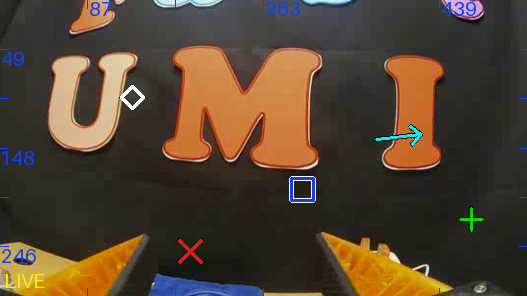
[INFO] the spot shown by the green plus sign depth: 62 centimetres
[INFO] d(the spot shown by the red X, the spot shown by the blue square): 32 centimetres
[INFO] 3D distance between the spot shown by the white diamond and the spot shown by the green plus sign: 93 centimetres
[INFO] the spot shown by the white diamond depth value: 75 centimetres
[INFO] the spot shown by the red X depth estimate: 71 centimetres
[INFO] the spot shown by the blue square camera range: 70 centimetres
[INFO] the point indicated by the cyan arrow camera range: 66 centimetres
